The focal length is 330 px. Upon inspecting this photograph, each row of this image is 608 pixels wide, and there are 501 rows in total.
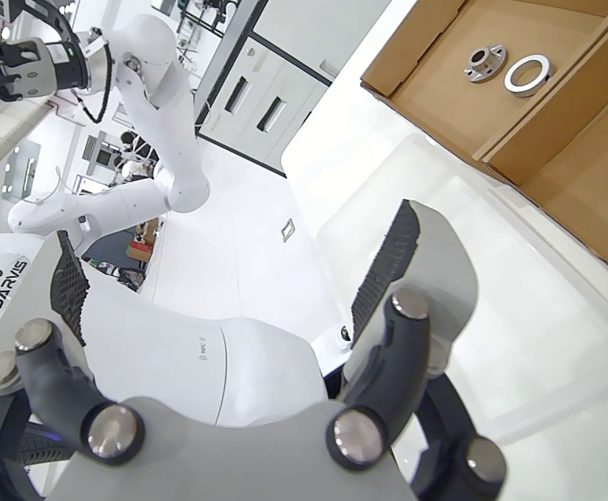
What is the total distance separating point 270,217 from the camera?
2.66 m

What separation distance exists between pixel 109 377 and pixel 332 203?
0.49 metres

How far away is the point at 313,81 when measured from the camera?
0.96 meters

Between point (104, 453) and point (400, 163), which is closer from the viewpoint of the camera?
point (104, 453)

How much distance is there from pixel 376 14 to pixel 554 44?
0.68 metres

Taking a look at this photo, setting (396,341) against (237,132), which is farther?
(237,132)

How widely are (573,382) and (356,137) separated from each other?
1.677 ft

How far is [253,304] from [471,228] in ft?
7.14

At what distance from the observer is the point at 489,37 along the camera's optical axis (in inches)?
18.85

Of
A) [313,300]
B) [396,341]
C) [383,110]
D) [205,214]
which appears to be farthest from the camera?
[205,214]

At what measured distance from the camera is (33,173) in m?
4.96

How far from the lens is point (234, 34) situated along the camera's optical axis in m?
0.85

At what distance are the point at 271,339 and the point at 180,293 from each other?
3.54 meters

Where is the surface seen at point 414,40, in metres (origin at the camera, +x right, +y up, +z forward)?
(0.191, 0.358, 0.553)

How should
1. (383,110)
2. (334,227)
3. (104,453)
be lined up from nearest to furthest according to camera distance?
(104,453)
(334,227)
(383,110)

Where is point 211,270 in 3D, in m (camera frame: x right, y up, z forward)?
(-1.015, -0.228, 3.382)

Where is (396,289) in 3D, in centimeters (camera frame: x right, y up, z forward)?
(2.2, -1.0, 8.6)

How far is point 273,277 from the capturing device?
92.88 inches

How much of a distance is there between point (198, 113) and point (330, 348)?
0.82m

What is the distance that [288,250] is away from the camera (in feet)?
7.55

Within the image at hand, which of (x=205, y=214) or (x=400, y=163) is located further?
(x=205, y=214)

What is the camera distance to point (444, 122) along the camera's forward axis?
502mm

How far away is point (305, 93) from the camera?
97.1cm
